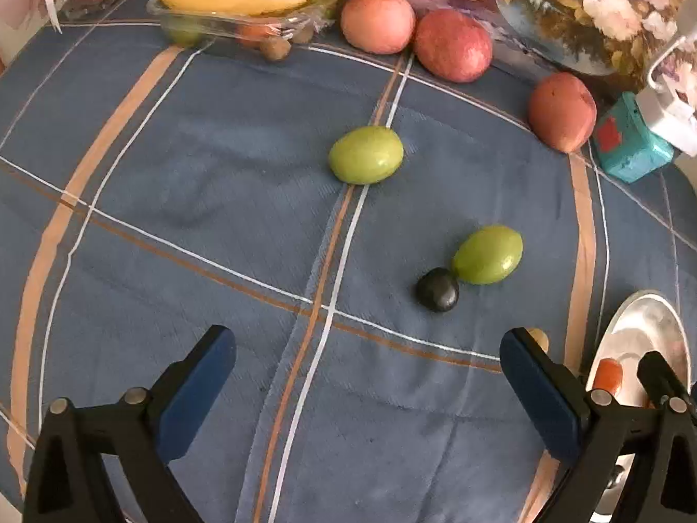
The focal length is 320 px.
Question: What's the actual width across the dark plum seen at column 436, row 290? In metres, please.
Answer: 0.029 metres.

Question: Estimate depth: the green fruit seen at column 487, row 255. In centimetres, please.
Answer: 19.5 centimetres.

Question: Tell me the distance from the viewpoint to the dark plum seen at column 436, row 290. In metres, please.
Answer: 0.194 metres.

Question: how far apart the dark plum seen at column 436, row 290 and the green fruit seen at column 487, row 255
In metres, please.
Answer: 0.040 metres.

